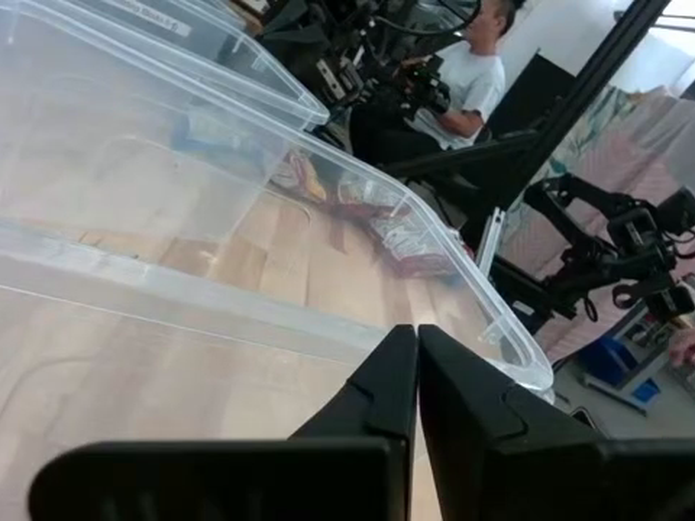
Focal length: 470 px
For this image, determine the depth of the point at (613, 430). Use a full sentence.
Measured from the camera, the point at (613, 430) is 2.81 m away.
Range to the point at (603, 411)? Use a full sentence.
In camera coordinates, the point at (603, 411) has a depth of 2.95 m.
What's the distance to the point at (604, 167) from the camera position? Use a full sentence.
From where the picture was taken, the point at (604, 167) is about 2.96 m away.
At what distance from the camera does the point at (57, 41) appear? Use a full sentence.
The point at (57, 41) has a depth from the camera of 0.23 m.
distance from the point at (603, 411) to the point at (613, 430)? Use a full sentence.
The 3D distance between the point at (603, 411) and the point at (613, 430) comes to 0.16 m.
Compute the depth of the point at (352, 390) in camera coordinates. Use a full sentence.
The range from the camera to the point at (352, 390) is 0.07 m.
Can you tell if the point at (375, 362) is closer to the camera than the point at (646, 115)? (Y/N)
Y
what's the real distance the point at (352, 390) to the point at (57, 41)
Use a full sentence.
Measured in 3D, the distance from the point at (352, 390) to the point at (57, 41) is 0.25 m.
